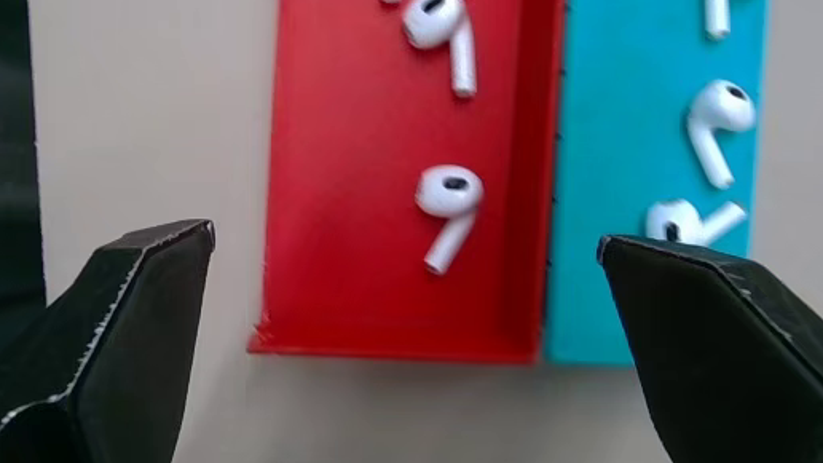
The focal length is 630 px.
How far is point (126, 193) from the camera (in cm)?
18.3
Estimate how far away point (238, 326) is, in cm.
18.6
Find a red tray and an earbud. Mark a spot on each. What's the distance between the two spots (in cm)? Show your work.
Red tray: at (367, 112), depth ~ 18.4 cm
Earbud: at (448, 192), depth ~ 17.4 cm
Offset in the image plane ~ 3.2 cm
Depth offset = 18.4 - 17.4 = 1.0 cm
Straight-line distance = sqrt(offset in the image plane**2 + depth offset**2) = sqrt(3.2**2 + 1.0**2) = 3.4 cm
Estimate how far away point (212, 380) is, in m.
0.18
